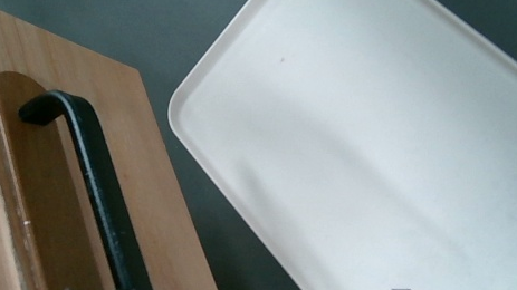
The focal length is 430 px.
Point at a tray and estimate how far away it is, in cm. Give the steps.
Location: (404, 138)
Endpoints: (269, 249), (505, 55)
Span in the image = sqrt((505 - 269)**2 + (249 - 55)**2) = 306 px
True span ~ 27.3 cm
Depth = focal length * true span / span in the image = 430 * 27.3 / 306 = 38.4 cm
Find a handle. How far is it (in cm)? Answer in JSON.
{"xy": [104, 195], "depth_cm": 21.5}
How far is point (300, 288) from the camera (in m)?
0.407
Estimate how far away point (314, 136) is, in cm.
41.4
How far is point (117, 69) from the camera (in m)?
0.354
